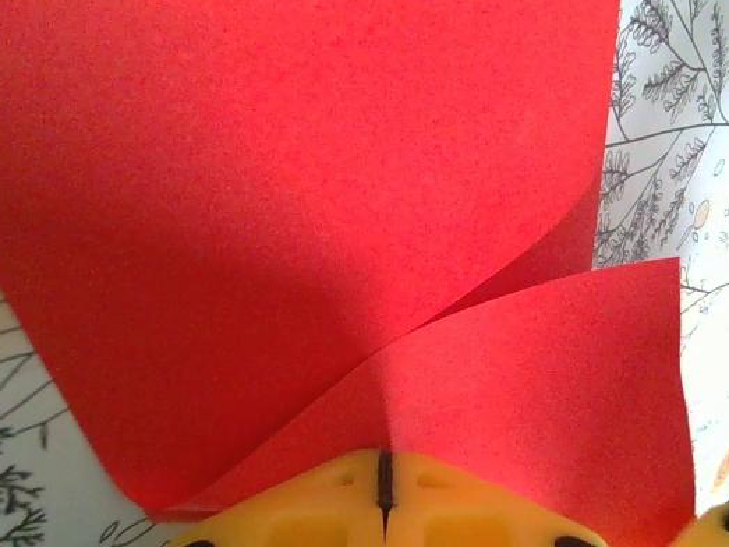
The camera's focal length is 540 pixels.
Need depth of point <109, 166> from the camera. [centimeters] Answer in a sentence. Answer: It's roughly 5.3 centimetres from the lens.
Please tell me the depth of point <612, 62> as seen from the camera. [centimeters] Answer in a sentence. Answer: The camera is 10.2 centimetres from point <612, 62>.
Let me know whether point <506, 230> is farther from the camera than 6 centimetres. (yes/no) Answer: yes
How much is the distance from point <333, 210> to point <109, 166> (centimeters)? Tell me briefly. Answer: roughly 2.8 centimetres
